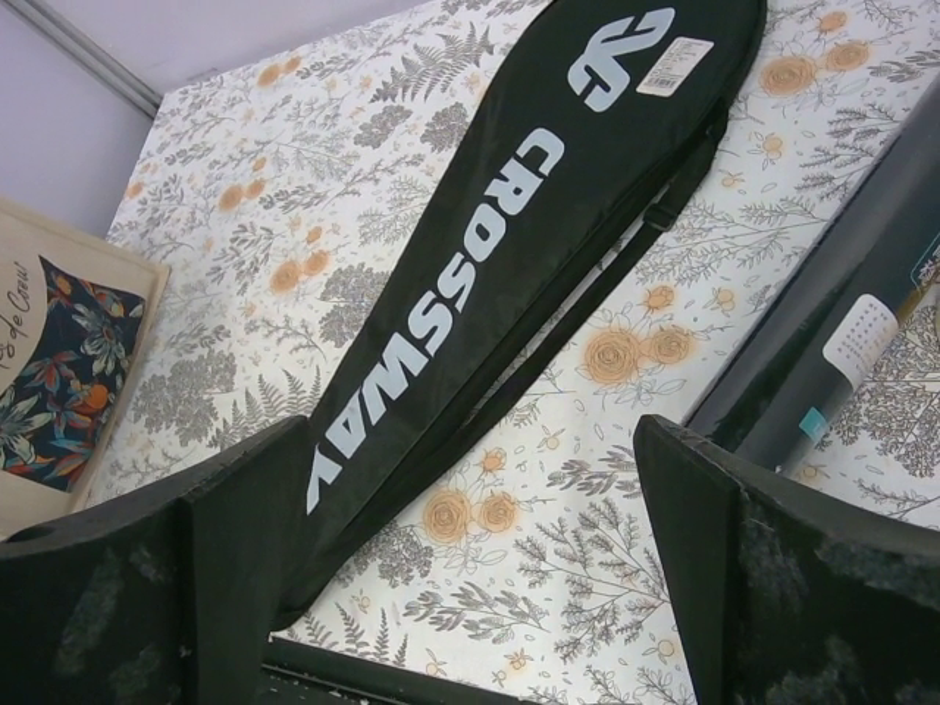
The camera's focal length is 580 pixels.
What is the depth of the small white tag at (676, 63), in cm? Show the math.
Physical span ~ 5.9 cm
Opposite edges: (651, 94), (696, 40)
Span in the image = sqrt((696 - 651)**2 + (94 - 40)**2) = 70 px
Depth = focal length * physical span / span in the image = 580 * 5.9 / 70 = 48.9 cm
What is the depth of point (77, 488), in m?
0.612
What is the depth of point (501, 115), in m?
0.532
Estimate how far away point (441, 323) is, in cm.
47.3
